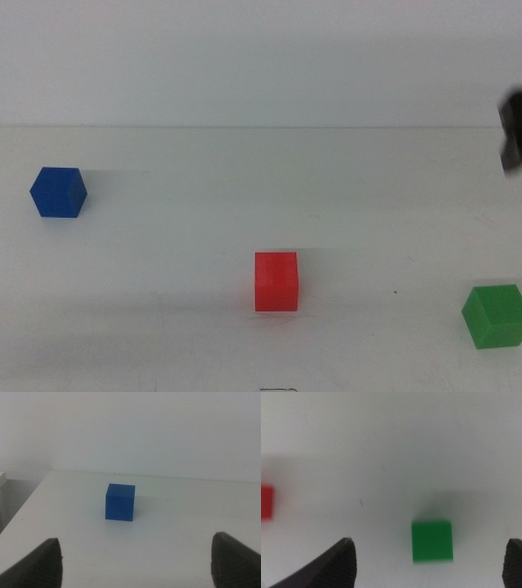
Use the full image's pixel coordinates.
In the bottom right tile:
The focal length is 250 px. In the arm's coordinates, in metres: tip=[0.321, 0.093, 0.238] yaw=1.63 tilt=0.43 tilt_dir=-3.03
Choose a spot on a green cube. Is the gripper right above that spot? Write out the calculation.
Green cube: at (431, 540)
Where the gripper would land: (426, 526)
Gap right in the image: about 0.006 m
Gap up in the image: about -0.015 m
Image right, in the arm's axes = (cos(yaw), sin(yaw)) = (cos(1.63), sin(1.63)) = (-0.059, 0.998)
Image up, in the arm's axes = (-sin(yaw), cos(yaw)) = (-0.998, -0.059)
Move = gap right * image right + gap up * image up = 0.006 * (-0.059, 0.998) + (-0.015) * (-0.998, -0.059) = (0.015, 0.007) m
Target = tip + move = (0.321, 0.093) + (0.015, 0.007) = (0.336, 0.100) m
Length of the move = sqrt(0.015^2 + 0.007^2) = 0.017 m
Lined up (within 0.02 m)? 0.017 < 0.02, so yes
